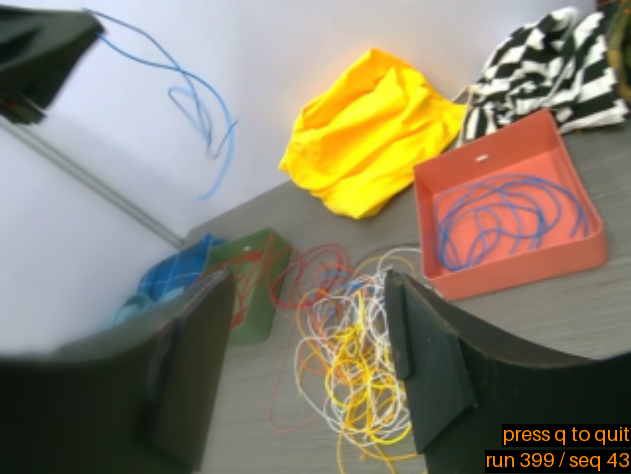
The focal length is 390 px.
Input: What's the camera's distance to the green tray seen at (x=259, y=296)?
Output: 25.4 inches.
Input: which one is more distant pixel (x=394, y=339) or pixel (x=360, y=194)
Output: Pixel (x=360, y=194).
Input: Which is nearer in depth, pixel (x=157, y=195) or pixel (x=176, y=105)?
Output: Pixel (x=176, y=105).
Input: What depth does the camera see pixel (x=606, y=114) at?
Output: 17.9 inches.
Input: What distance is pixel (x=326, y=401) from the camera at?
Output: 19.7 inches.
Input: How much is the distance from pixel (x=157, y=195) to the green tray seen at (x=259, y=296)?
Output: 20.9 inches.
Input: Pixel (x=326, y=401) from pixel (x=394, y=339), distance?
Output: 15.9 inches.
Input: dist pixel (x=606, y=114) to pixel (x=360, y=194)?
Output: 13.2 inches.
